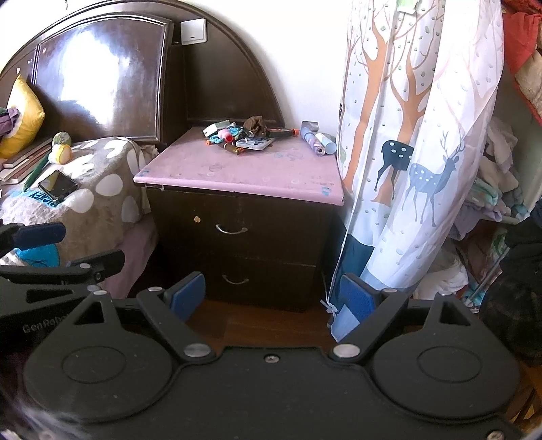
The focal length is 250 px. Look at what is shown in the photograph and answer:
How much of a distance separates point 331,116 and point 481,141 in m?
0.568

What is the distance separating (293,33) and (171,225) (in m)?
0.659

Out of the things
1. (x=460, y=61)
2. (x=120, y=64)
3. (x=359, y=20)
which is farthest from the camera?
(x=120, y=64)

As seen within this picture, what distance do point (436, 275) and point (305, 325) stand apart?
0.429m

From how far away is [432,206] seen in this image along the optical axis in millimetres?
342

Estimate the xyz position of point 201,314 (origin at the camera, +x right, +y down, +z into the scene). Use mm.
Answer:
(-239, 299, 765)

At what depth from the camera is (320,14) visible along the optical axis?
546mm

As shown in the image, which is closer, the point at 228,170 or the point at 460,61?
the point at 460,61

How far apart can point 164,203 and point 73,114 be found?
56.8 centimetres

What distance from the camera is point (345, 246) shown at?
0.584 meters

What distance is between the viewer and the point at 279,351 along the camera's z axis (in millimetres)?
58

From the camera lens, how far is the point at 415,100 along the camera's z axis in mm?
333

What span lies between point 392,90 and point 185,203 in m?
0.481

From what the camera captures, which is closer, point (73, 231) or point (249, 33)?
point (73, 231)

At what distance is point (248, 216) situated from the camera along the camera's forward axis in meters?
0.556

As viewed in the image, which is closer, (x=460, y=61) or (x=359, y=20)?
(x=460, y=61)

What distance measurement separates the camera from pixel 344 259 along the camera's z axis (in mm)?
601

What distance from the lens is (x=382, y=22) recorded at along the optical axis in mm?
297

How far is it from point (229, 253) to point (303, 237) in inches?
7.72

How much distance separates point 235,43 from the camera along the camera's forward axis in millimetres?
615

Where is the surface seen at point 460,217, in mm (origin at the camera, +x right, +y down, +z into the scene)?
(399, -12, 433)

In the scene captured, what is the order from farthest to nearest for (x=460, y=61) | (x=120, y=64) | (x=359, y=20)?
(x=120, y=64) > (x=359, y=20) > (x=460, y=61)

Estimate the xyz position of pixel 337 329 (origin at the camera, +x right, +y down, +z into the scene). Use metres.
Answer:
(0.186, 0.312, 0.676)
